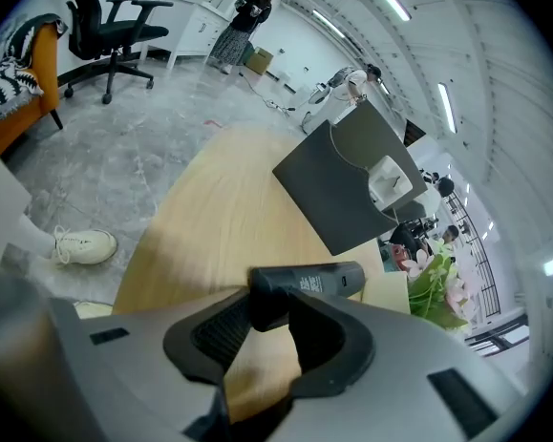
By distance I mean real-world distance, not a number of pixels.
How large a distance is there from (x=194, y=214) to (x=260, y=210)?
0.236 ft

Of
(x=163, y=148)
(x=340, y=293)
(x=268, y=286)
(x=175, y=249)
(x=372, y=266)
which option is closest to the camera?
(x=175, y=249)

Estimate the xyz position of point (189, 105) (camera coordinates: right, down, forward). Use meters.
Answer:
(-0.656, -0.888, 0.809)

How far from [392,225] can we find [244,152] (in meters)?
0.222

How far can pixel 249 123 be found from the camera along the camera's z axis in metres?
1.196

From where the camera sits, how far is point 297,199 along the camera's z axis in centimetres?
20.7

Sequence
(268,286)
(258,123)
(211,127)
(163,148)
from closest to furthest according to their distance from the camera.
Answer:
1. (268,286)
2. (163,148)
3. (211,127)
4. (258,123)

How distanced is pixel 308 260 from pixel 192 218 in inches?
5.53

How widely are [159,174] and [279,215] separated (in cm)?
66.0

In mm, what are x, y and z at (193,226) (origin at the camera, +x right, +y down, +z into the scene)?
(-67, 5, 107)

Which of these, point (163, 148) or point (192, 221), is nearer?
point (192, 221)

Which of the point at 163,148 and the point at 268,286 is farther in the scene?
the point at 163,148

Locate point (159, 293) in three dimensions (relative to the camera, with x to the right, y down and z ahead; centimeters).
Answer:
(-7.6, 4.9, 7.2)

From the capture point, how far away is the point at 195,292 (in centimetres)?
8.8

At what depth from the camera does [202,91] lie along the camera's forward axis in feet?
3.239

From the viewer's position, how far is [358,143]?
0.597ft

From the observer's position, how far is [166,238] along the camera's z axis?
0.295 feet

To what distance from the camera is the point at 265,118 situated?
1458 mm

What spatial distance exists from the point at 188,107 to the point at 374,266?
4.610 ft

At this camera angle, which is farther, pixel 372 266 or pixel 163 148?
pixel 163 148

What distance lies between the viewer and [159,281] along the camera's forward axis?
0.076 meters

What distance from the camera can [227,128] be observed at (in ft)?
0.622

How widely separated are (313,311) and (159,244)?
0.368ft
